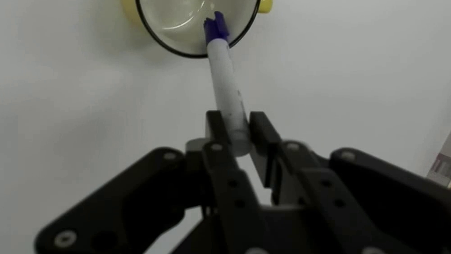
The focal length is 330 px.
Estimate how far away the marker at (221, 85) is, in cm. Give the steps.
True size: about 1.3 cm
Edges: (213, 87), (236, 82)
Size in the image = sqrt((236 - 213)^2 + (87 - 82)^2) = 24 px
Distance from the camera = focal length * true size / size in the image = 330 * 1.3 / 24 = 17.9 cm
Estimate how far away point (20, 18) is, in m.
0.267
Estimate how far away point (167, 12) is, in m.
0.295
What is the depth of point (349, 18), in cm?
38.1
